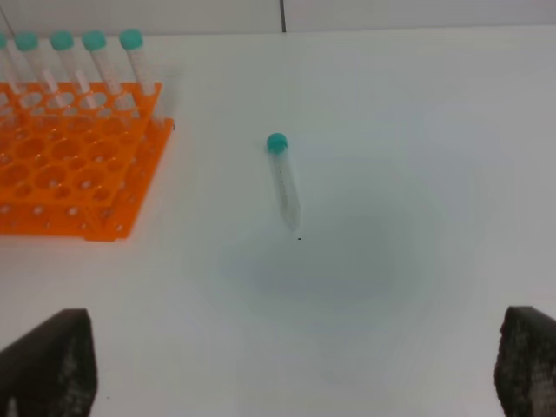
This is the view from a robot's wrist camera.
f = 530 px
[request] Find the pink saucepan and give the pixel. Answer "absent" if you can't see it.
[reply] absent
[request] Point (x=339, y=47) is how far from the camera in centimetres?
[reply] 67.9 cm.
